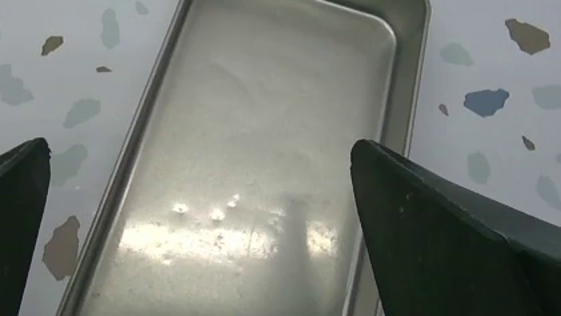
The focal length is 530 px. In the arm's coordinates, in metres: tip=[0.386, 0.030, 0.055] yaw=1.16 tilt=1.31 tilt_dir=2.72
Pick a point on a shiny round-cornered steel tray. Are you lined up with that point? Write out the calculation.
Shiny round-cornered steel tray: at (260, 178)
Going straight down, the gripper lands at: (195, 190)
Gap right in the picture ~ 0.024 m
Gap up in the picture ~ 0.005 m
Picture right, in the arm's axes = (cos(yaw), sin(yaw)) = (cos(1.16), sin(1.16)) = (0.399, 0.917)
Picture up, in the arm's axes = (-sin(yaw), cos(yaw)) = (-0.917, 0.399)
Move = gap right * picture right + gap up * picture up = 0.024 * (0.399, 0.917) + 0.005 * (-0.917, 0.399) = (0.005, 0.024) m
Target = tip + move = (0.386, 0.030) + (0.005, 0.024) = (0.391, 0.054) m
Distance to move = sqrt(0.005**2 + 0.024**2) = 0.025 m
Lined up (within 0.02 m)? 0.025 >= 0.02, so no
